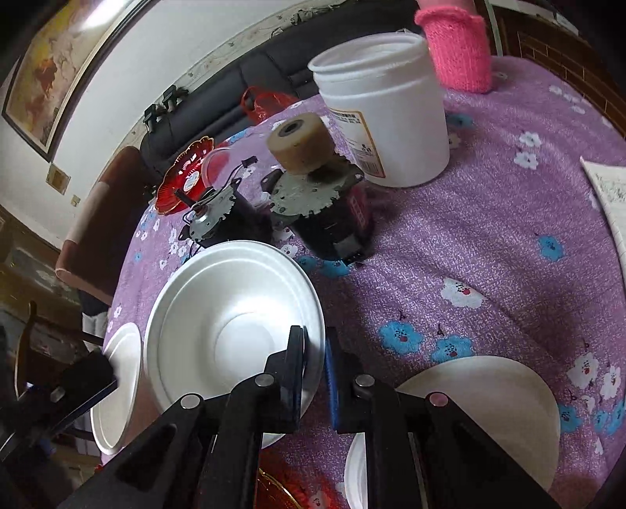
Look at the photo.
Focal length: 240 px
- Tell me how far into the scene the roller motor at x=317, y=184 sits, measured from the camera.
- 13.5 cm
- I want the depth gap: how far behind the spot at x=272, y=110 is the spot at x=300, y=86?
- 35.8 cm
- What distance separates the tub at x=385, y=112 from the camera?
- 11.3 cm
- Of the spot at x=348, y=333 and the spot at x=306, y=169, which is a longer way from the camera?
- the spot at x=348, y=333
